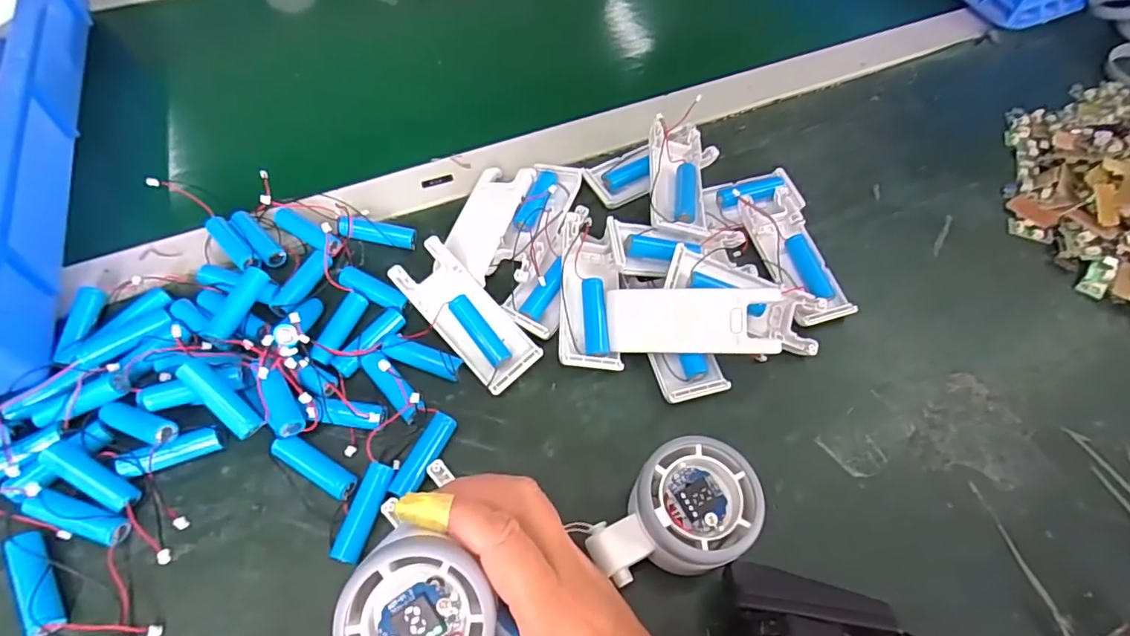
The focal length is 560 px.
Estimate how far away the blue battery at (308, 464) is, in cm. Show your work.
Edge pixels: (274, 439), (351, 491)
True span ≈ 5.1 cm
Span in the image = √((351 − 274)² + (491 − 439)²) = 93 px
Depth = focal length × true span ÷ span in the image = 560 × 5.1 ÷ 93 = 30.7 cm
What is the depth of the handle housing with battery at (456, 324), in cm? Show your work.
Edge pixels: (395, 265), (506, 389)
True span ≈ 10.5 cm
Span in the image = √((506 − 395)² + (389 − 265)²) = 166 px
Depth = focal length × true span ÷ span in the image = 560 × 10.5 ÷ 166 = 35.4 cm
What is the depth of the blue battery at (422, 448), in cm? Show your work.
Edge pixels: (448, 415), (398, 496)
True span ≈ 5.3 cm
Span in the image = √((448 − 398)² + (496 − 415)²) = 95 px
Depth = focal length × true span ÷ span in the image = 560 × 5.3 ÷ 95 = 31.2 cm
